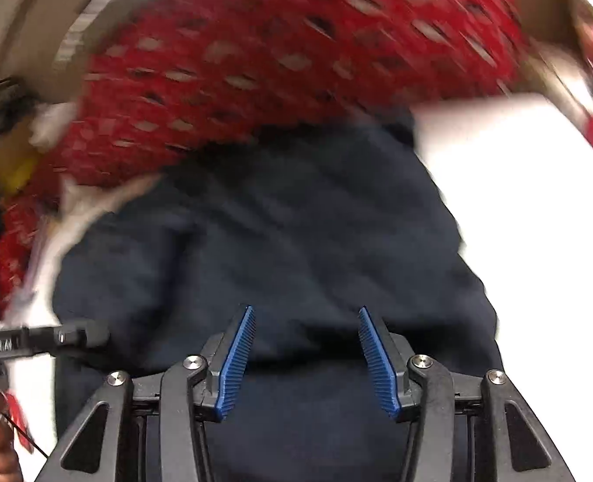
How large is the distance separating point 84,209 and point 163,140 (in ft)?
1.01

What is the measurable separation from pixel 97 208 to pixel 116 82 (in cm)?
28.2

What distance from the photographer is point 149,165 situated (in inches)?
20.15

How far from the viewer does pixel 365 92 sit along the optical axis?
0.34 m

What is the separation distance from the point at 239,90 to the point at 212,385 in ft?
1.36

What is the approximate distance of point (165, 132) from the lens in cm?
44.3

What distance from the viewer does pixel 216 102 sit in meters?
0.39

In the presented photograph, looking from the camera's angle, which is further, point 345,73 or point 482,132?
point 345,73

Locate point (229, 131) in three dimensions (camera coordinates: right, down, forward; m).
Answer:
(-0.118, -0.190, 0.434)

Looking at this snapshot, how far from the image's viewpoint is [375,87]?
0.34 m

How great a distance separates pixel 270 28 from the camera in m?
0.29

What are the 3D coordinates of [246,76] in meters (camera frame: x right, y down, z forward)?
(-0.077, -0.249, 0.350)

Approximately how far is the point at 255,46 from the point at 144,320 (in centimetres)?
37.0

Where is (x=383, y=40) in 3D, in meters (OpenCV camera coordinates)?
(0.116, -0.272, 0.277)

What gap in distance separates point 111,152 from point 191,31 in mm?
347

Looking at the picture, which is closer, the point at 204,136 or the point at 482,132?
the point at 482,132

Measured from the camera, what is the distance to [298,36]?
0.29 metres

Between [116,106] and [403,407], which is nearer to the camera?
[403,407]

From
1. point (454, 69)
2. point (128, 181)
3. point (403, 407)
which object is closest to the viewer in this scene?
point (403, 407)

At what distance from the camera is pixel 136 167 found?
1.703ft

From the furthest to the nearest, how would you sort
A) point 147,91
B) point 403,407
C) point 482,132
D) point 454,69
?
point 147,91 → point 454,69 → point 482,132 → point 403,407

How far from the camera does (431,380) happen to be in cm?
6.5

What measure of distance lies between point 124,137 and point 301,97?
1.251 ft
